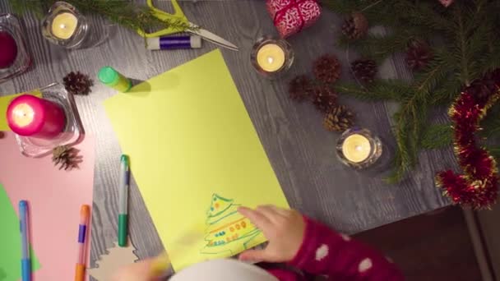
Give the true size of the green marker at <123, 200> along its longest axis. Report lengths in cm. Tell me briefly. Roughly 14.1 cm at its longest.
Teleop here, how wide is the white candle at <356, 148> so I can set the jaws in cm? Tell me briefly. 4.2 cm
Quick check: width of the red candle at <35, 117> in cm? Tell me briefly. About 5.8 cm.
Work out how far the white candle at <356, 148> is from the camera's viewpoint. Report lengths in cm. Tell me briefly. 99.8 cm.
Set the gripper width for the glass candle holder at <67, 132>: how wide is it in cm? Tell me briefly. About 10.3 cm, judging by the image.
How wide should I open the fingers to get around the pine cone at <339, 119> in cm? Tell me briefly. Something like 3.8 cm.
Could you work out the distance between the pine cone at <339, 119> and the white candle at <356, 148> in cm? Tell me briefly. Somewhere around 5.1 cm.
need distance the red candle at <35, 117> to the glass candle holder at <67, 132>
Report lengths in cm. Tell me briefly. Roughly 6.9 cm.
